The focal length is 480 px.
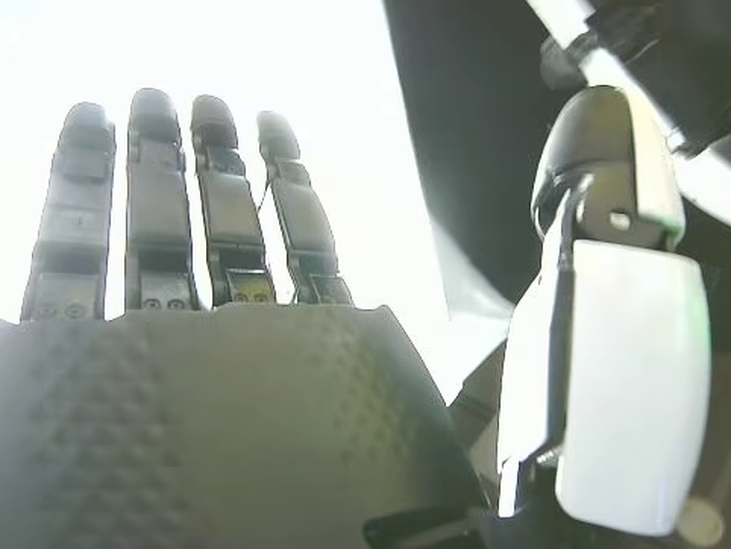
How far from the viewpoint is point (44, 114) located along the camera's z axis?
29.3 cm

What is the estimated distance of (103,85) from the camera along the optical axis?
0.309 m

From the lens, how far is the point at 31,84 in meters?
0.287

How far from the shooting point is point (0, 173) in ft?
0.945

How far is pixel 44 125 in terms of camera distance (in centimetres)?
29.5

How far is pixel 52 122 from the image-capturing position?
29.6 centimetres

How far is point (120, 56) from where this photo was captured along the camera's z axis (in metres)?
0.311

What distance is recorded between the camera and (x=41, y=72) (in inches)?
11.37
